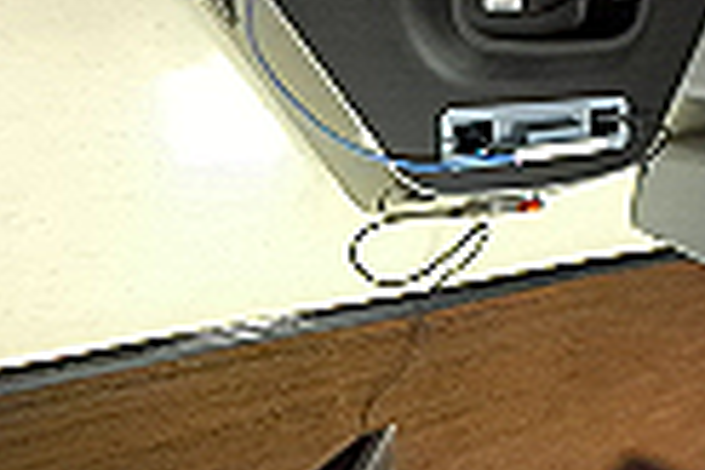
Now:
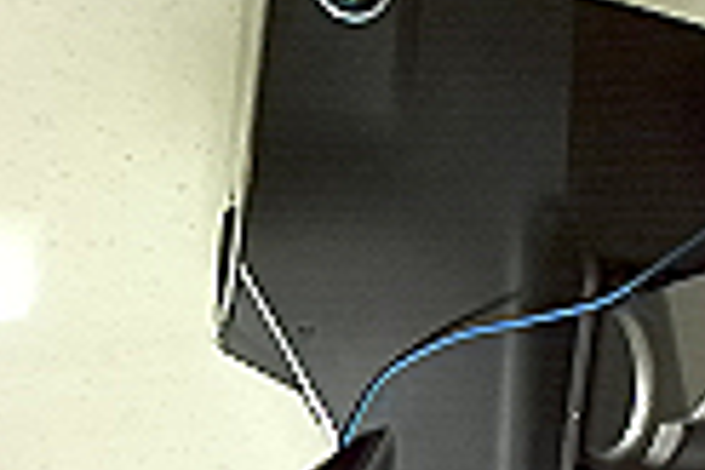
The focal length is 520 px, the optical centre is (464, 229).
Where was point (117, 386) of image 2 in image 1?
[30, 75]
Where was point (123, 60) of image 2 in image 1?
out of view
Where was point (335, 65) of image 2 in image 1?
out of view
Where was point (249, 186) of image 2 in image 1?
out of view
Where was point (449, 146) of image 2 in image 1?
out of view
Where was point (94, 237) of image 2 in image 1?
out of view
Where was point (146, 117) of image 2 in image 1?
out of view
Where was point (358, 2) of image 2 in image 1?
out of view
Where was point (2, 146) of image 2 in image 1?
out of view
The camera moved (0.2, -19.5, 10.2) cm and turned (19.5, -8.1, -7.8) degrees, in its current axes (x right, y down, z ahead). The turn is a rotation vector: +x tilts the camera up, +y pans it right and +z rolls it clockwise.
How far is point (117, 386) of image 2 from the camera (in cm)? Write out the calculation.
Match in image 1: (30, 75)
Lens distortion: small
Corrected for the turn = (30, 75) rotated by (-19.5, 8.1, 7.8) degrees = (170, 217)
Shift in y = 217 − 386 = -169 px
Pixels from centre = 217 − 229 = -12 px
Depth = (focal length × move down − pixels from centre × move ahead) ÷ shift = (520 × (-19.5) − (-12) × 10.2) ÷ (-169) = (-10140 − (-122.4)) ÷ (-169) = -10017.6 ÷ (-169) = 59.3 cm
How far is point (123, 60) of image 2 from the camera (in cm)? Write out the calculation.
Match in image 1: out of view, so can't triangulate
Depth ≈ 57.6 cm
